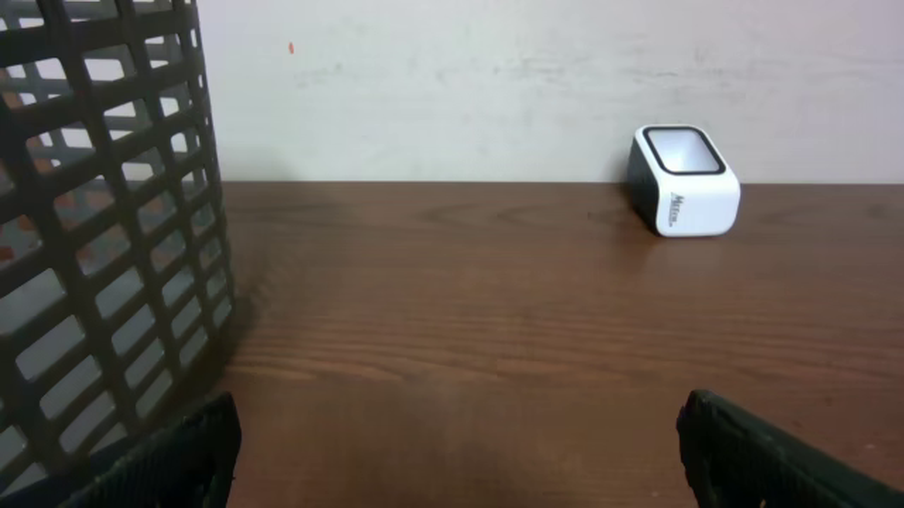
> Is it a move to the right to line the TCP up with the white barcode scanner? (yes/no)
Yes.
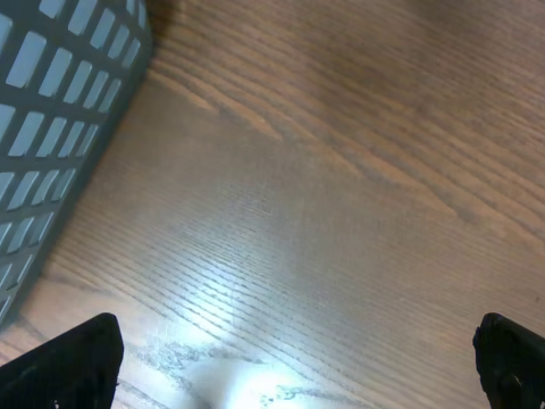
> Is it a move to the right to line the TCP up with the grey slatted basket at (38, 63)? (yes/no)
No.
